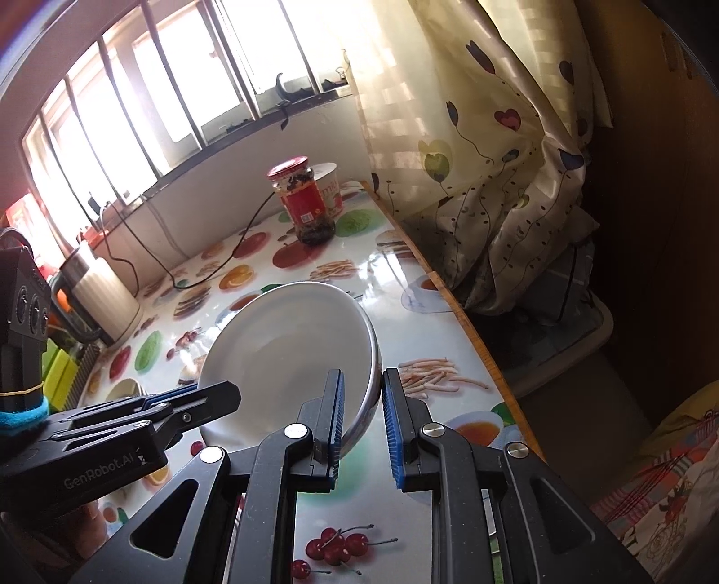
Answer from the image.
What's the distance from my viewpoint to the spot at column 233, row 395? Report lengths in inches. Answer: 5.4 in
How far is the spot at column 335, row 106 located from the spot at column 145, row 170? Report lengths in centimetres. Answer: 48.5 cm
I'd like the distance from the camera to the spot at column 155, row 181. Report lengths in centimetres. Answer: 48.7 cm
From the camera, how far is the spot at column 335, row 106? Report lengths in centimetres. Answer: 48.0 cm
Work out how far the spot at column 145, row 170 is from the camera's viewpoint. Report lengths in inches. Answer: 18.4 in
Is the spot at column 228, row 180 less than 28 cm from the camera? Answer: no
